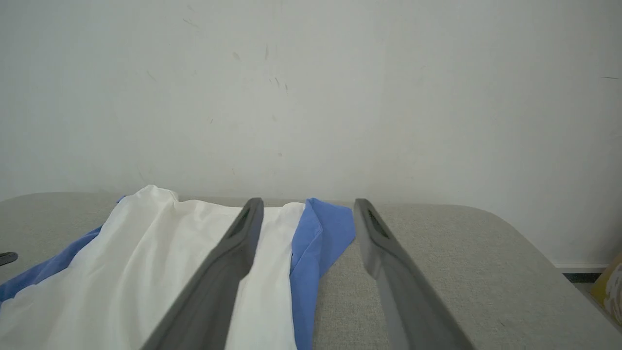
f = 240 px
Of the surface at (174, 41) and the surface at (80, 338), which is a longer way from the camera?
=> the surface at (174, 41)
Length of the straight line joining the surface at (164, 261) and the surface at (80, 338)?
=> ~4.0 inches
Give the depth of the surface at (203, 102) relative to the camera.
=> ~20.9 inches
camera-to-surface at (498, 101) minus camera-to-surface at (427, 225)?
=> ~3.3 inches
Give me the depth of the surface at (164, 261).
=> ~11.8 inches
